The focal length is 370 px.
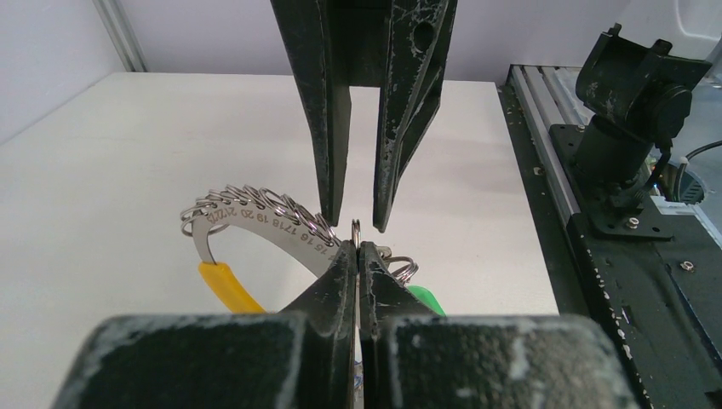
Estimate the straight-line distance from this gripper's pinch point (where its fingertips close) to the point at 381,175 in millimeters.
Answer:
31

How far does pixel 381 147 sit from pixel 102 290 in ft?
1.036

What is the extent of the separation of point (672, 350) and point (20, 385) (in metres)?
0.480

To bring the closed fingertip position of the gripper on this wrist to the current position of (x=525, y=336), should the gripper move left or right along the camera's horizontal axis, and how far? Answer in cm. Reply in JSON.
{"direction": "right", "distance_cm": 1.7}

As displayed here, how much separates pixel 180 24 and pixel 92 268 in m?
0.525

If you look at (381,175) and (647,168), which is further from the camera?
(647,168)

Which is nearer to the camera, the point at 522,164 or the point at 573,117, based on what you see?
the point at 522,164

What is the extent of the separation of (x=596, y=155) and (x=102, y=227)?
52.5cm

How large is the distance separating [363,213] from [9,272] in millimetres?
341

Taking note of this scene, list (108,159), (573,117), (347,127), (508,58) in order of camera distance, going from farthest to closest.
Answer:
(508,58), (573,117), (108,159), (347,127)

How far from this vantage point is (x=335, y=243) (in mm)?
155

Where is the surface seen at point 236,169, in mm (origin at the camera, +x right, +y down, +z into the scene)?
(-158, -48, 453)

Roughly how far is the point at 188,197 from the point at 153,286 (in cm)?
12.1

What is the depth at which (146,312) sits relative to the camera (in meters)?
0.308

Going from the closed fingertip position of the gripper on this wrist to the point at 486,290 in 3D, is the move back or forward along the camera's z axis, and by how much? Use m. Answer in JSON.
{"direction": "forward", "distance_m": 0.167}

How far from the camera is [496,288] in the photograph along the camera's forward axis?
1.042ft

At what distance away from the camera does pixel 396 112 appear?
0.139 m

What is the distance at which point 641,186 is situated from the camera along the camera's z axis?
15.38 inches

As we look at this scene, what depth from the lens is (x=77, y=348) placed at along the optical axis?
286mm

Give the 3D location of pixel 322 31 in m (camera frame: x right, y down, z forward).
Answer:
(-0.015, -0.063, 0.131)

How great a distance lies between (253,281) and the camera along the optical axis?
32.9 centimetres

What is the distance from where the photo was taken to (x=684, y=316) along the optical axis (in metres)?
0.289

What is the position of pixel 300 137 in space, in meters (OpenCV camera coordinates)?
(-0.086, -0.095, 0.501)

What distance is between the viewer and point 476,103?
56.0cm

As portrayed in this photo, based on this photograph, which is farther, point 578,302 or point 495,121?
point 495,121

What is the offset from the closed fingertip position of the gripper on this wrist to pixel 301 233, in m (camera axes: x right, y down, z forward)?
(-0.024, -0.006, 0.007)

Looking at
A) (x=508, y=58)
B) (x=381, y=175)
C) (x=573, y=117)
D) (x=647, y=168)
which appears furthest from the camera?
(x=508, y=58)
